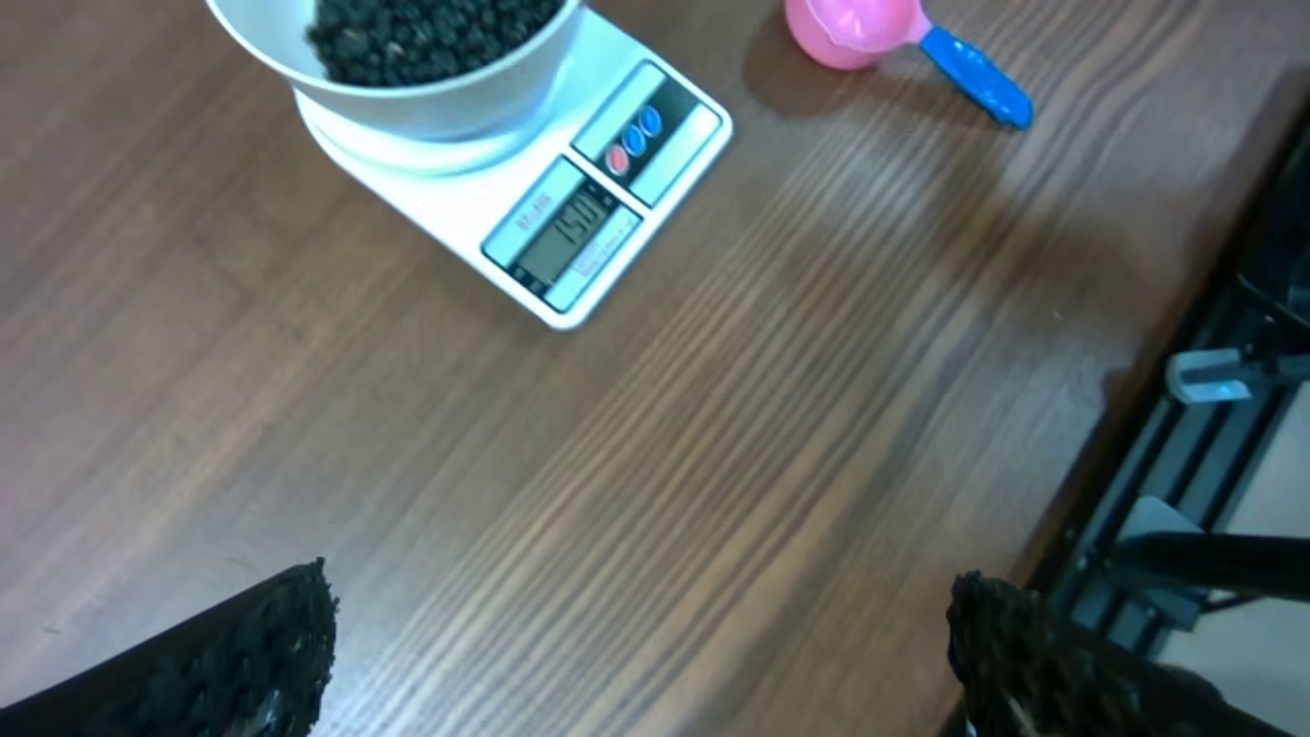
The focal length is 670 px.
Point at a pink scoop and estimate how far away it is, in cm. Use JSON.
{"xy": [848, 31], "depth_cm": 34.8}
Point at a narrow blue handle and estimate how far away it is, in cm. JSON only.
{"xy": [971, 70], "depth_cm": 36.5}
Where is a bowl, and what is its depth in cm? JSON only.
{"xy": [461, 105], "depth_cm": 27.4}
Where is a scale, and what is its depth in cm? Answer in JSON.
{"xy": [547, 195], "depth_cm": 33.5}
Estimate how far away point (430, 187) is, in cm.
33.0
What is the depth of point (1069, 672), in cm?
7.3
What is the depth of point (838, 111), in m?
0.378
